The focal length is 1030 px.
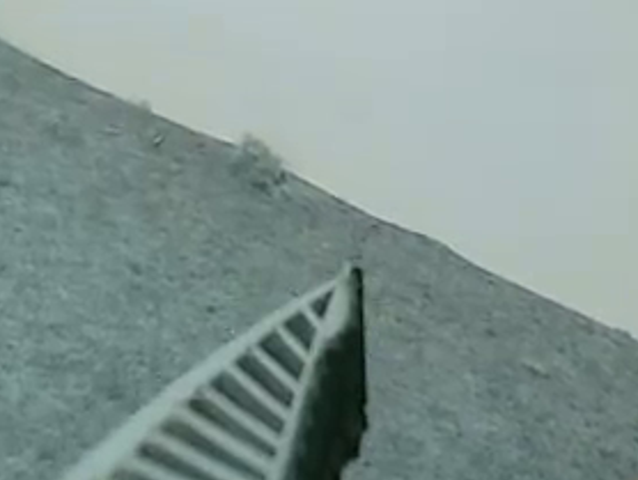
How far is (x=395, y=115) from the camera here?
607mm

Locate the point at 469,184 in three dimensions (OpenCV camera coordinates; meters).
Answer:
(0.088, -0.032, 0.605)

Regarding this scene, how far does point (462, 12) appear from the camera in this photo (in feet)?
1.844

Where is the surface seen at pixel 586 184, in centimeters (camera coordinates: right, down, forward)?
(15.0, -3.0, 57.0)

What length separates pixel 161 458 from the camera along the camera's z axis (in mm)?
101

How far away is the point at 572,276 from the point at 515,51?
13.8 centimetres

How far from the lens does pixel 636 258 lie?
57.5 cm

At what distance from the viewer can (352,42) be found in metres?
0.598

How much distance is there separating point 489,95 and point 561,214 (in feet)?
0.263

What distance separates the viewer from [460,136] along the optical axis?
1.949ft

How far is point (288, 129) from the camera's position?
644mm

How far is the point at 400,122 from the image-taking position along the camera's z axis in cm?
60.8

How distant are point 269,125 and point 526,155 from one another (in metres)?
0.165

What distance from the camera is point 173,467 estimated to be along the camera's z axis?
0.100 metres

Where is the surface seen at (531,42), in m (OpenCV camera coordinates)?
(0.115, -0.108, 0.553)

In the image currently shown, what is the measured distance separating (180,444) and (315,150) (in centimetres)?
54.6
